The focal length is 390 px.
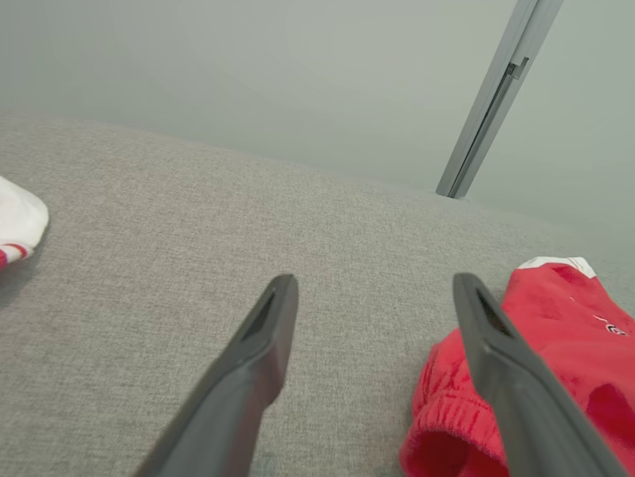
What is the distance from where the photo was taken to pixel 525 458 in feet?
0.189

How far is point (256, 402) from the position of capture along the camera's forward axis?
0.077m

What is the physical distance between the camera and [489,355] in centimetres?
7.2

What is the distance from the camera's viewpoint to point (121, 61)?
2.026 feet

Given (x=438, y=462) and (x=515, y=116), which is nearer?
(x=438, y=462)

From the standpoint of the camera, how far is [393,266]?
26.6 centimetres

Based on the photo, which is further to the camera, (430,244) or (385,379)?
(430,244)

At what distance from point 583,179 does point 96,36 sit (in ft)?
2.770

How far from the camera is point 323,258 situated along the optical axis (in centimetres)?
25.8

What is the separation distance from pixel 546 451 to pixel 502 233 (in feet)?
1.101

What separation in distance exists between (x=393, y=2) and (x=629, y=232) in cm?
68.8

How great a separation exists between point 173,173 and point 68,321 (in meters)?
0.158

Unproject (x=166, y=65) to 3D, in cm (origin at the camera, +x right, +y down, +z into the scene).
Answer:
(-21.7, -25.1, 61.8)

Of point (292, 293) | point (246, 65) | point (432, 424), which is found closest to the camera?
point (292, 293)

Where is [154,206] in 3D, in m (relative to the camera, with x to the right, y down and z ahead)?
(-0.103, -0.020, 0.272)

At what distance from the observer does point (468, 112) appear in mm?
636

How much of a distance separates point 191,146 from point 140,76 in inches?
12.98

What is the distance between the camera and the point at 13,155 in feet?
0.979

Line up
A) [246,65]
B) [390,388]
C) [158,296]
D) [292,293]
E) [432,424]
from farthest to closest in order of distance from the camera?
[246,65] → [158,296] → [390,388] → [432,424] → [292,293]

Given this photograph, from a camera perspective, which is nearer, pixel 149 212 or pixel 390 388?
pixel 390 388

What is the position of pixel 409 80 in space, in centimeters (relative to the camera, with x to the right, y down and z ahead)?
(14.6, -24.9, 61.3)

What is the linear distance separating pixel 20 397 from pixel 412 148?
626mm

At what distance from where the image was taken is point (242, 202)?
0.301 meters
